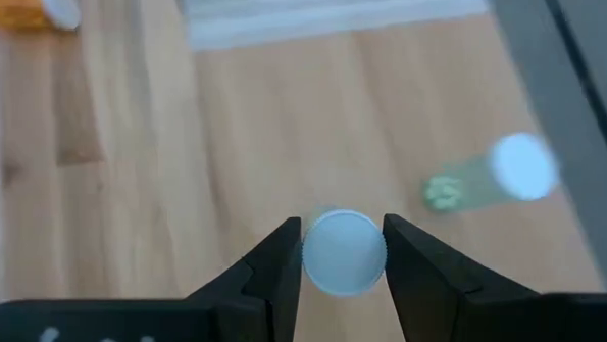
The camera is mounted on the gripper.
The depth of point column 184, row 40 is 0.343 m.
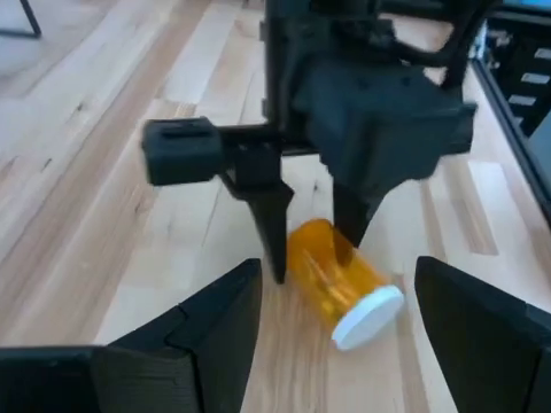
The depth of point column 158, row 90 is 0.387 m.
